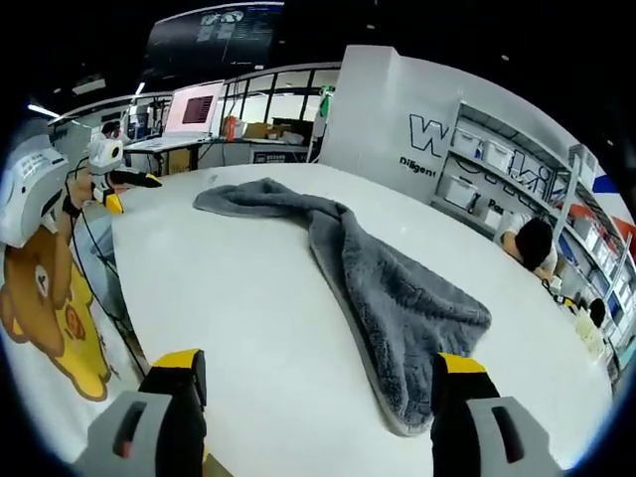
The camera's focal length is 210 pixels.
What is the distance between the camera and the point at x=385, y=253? 11.0 inches
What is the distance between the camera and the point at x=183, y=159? 66.4 inches
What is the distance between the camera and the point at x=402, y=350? 7.7 inches
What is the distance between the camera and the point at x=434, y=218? 30.9 inches
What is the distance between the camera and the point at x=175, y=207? 15.2 inches
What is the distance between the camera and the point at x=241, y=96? 151.5 inches
